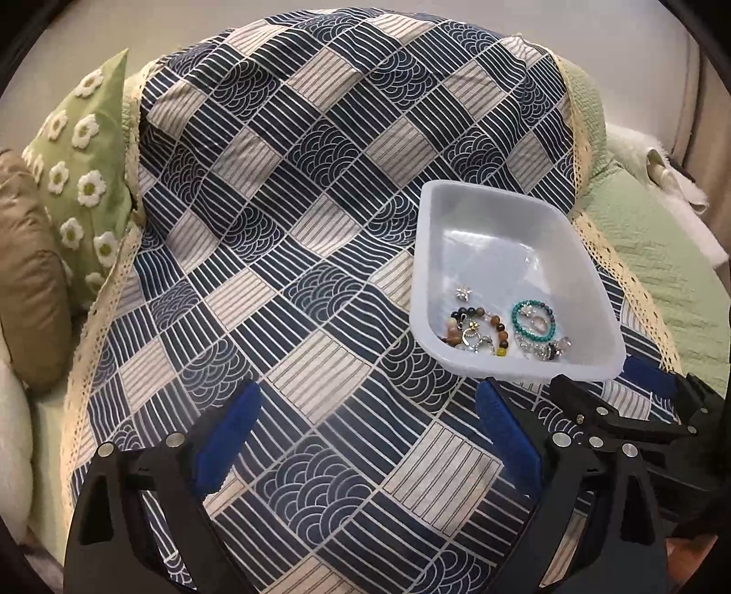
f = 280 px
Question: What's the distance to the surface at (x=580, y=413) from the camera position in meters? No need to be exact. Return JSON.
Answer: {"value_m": 0.10}

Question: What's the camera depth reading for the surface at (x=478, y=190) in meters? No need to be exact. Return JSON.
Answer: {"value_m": 0.35}

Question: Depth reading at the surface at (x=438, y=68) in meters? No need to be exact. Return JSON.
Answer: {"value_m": 0.27}

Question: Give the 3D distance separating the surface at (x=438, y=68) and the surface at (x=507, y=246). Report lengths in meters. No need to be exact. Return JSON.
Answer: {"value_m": 0.27}

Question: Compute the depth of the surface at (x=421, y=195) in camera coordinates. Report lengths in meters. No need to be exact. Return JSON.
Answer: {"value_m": 0.32}

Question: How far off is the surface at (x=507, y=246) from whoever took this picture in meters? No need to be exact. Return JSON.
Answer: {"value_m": 0.36}

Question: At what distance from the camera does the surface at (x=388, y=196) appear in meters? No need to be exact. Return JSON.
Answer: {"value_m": 0.36}

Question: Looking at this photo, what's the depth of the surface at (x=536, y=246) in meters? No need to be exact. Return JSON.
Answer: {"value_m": 0.35}

